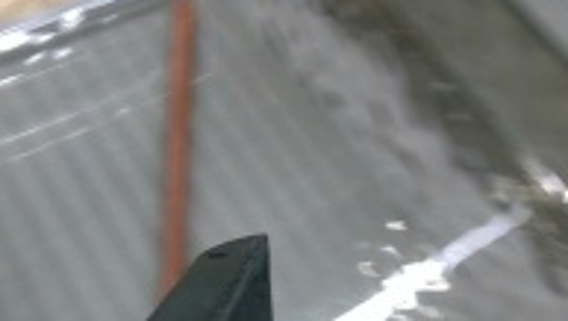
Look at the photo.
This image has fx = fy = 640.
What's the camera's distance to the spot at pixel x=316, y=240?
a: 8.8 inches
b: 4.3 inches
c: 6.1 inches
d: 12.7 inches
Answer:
a
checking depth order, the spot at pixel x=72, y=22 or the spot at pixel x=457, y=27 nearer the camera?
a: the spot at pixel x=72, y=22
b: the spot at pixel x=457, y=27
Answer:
b
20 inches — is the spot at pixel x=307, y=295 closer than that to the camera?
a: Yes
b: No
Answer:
a
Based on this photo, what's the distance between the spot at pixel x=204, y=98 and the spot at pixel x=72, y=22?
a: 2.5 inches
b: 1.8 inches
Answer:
a
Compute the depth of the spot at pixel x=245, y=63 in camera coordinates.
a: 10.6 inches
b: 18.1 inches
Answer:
a
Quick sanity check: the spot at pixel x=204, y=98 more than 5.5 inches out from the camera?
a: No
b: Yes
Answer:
b
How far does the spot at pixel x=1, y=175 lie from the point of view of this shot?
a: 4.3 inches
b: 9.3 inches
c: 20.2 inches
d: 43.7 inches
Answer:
b
